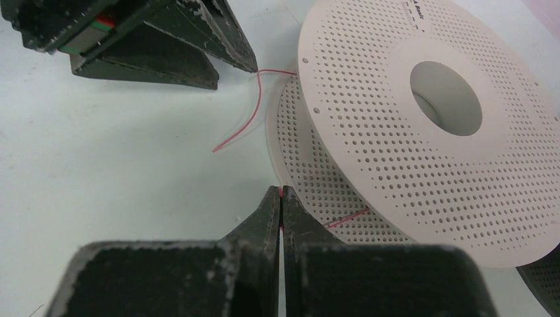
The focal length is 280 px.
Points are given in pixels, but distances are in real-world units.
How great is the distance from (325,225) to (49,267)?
0.150 meters

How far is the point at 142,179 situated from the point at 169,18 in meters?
0.093

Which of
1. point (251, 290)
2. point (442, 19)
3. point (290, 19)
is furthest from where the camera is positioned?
point (290, 19)

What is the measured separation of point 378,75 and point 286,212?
0.105 m

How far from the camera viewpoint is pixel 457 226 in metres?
0.136

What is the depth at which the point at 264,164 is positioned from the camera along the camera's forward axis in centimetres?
19.2

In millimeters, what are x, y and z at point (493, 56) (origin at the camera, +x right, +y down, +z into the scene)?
(157, -77, 208)

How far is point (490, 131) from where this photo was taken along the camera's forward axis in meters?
0.174

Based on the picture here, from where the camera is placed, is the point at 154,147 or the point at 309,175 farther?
the point at 309,175

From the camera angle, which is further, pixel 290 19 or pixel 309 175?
pixel 290 19

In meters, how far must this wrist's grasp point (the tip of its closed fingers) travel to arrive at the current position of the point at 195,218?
0.055

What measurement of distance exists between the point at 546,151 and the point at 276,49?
203mm

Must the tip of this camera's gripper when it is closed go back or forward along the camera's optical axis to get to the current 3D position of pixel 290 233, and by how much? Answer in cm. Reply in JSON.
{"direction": "back", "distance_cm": 6.4}

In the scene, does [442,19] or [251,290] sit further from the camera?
[442,19]

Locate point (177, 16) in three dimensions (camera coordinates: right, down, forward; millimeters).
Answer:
(-42, -57, 112)

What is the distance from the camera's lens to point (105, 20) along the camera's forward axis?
106mm

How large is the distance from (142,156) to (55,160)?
0.142 ft

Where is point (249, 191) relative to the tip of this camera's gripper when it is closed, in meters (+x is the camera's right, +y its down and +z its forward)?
(-0.020, 0.003, 0.032)

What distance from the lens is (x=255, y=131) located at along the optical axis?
0.199m

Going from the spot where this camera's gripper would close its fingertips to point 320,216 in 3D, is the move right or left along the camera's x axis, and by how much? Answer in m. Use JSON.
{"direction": "right", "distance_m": 0.026}

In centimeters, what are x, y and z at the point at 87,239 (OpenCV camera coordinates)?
(-10.0, 4.1, 14.4)

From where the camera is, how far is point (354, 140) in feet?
0.453

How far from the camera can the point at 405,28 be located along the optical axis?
0.190m

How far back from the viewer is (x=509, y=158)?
16.8 centimetres

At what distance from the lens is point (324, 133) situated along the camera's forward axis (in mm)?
134

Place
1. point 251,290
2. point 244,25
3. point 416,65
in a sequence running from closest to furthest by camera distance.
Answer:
1. point 251,290
2. point 416,65
3. point 244,25

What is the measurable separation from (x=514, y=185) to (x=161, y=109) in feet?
0.711
